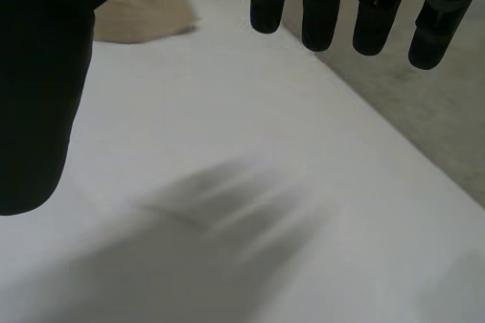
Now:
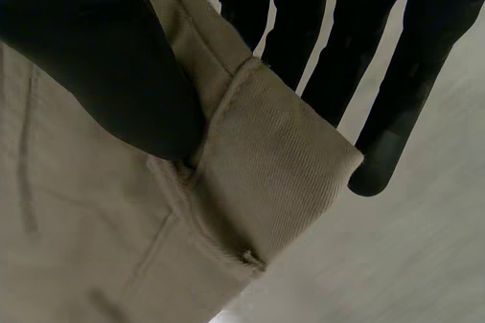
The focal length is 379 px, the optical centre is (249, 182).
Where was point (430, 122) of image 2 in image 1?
out of view
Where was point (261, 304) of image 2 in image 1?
[437, 117]
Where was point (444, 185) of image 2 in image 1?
out of view
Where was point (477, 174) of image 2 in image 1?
out of view
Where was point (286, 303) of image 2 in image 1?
[469, 110]
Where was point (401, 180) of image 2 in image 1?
out of view
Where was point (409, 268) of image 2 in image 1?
out of view
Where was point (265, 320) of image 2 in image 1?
[444, 134]
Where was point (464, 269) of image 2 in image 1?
out of view
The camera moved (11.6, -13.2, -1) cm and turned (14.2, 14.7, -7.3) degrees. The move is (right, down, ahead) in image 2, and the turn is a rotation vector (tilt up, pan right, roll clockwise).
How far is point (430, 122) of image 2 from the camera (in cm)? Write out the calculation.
Same point in image 1: out of view, so can't triangulate
Estimated depth ≈ 54.5 cm
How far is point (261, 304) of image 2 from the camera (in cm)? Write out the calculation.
Same point in image 1: (437, 117)
Lens distortion: small
Corrected for the turn = (437, 117) rotated by (-14.2, -14.7, 7.3) degrees = (327, 230)
Disparity in y = 230 − 304 = -74 px
Pixels from centre = 230 − 182 = 48 px
Depth = (focal length × move down − pixels from centre × move ahead) ÷ disparity = (379 × (-13.2) − 48 × (-1)) ÷ (-74) = (-5002.8 − (-48)) ÷ (-74) = -4954.8 ÷ (-74) = 67.0 cm
